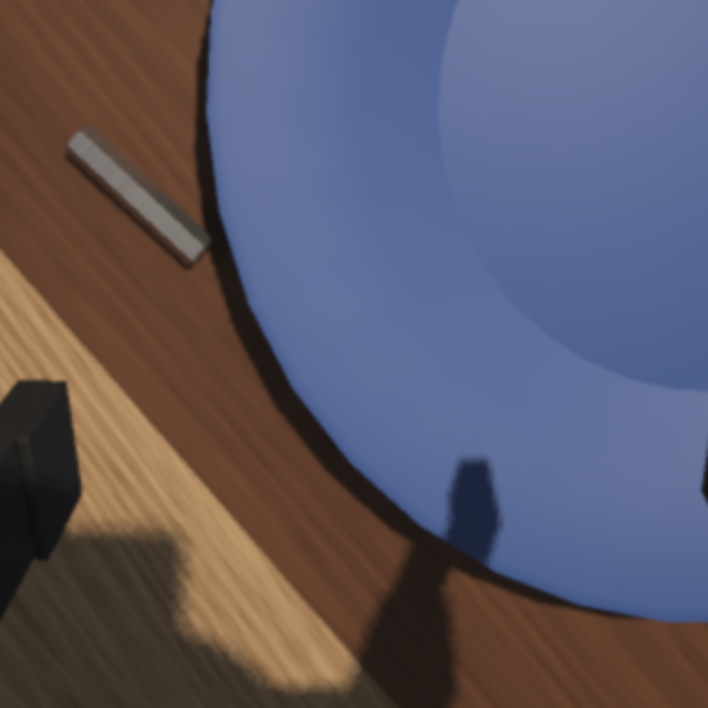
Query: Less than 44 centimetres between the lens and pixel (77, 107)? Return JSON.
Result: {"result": true}
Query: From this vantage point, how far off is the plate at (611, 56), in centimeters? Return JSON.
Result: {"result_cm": 21.0}
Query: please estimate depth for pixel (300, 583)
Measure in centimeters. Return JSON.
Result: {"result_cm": 23.9}
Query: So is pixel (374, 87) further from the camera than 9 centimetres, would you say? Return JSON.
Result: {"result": true}
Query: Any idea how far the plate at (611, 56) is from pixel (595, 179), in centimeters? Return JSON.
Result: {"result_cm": 3.0}
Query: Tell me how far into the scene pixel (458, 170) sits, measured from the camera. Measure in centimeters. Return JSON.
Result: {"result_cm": 21.5}
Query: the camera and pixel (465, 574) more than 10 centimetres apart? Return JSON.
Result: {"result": true}
